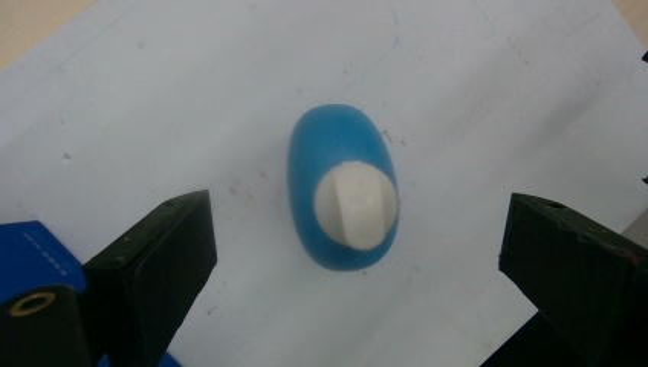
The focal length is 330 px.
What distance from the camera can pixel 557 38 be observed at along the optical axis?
0.34m

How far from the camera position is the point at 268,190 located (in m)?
0.31

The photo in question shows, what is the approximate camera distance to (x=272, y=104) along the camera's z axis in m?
0.31

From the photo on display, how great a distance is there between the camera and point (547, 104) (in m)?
0.34

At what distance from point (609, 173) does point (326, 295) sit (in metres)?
0.32

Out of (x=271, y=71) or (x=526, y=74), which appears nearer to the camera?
(x=271, y=71)

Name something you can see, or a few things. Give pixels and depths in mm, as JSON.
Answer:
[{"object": "bottle", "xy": [344, 162], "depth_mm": 143}]

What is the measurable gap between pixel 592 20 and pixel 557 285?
39.7 cm

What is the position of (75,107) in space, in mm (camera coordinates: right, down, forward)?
(-224, -69, 297)

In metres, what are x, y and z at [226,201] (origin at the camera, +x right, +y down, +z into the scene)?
(-0.091, 0.016, 0.310)

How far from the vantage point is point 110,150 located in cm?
30.0

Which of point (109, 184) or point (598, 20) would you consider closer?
point (109, 184)

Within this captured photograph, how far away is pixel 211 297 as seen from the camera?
0.31m

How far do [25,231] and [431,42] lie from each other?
40.0cm

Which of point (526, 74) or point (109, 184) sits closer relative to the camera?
point (109, 184)

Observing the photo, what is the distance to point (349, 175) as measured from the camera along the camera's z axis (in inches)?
5.02

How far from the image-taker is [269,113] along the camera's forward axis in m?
0.31

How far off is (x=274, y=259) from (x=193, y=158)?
121 mm
